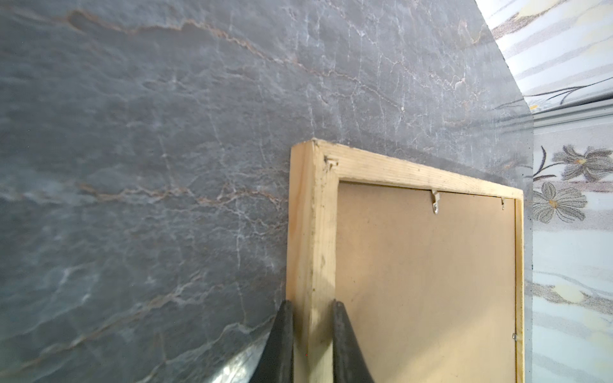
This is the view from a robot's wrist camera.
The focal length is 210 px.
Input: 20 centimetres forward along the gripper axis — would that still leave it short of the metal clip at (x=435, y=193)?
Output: no
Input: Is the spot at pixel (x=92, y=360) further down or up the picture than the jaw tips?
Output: down
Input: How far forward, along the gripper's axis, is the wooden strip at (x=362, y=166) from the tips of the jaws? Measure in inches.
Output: approximately 1.6 inches
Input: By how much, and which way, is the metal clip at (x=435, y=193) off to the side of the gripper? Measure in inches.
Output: right 3.9 inches
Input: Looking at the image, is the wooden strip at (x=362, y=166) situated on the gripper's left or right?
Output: right
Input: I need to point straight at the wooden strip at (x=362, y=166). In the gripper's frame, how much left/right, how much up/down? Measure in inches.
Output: right 1.0 inches, up 1.9 inches
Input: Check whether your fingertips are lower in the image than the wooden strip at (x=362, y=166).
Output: yes
